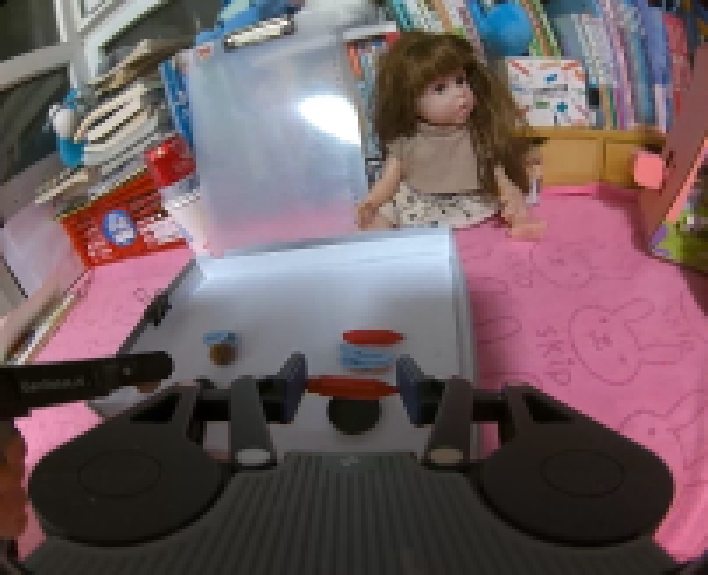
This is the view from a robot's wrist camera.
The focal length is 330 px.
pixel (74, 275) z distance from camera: 55.4 centimeters.
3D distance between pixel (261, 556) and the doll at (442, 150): 36.4 centimeters.
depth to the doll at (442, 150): 32.8 centimeters.
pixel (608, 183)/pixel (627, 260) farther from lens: Pixel (608, 183).
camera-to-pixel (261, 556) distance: 3.2 centimeters.
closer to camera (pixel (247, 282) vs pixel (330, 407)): Pixel (330, 407).
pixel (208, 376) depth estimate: 25.2 centimeters.
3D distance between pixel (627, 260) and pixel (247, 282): 41.2 centimeters.
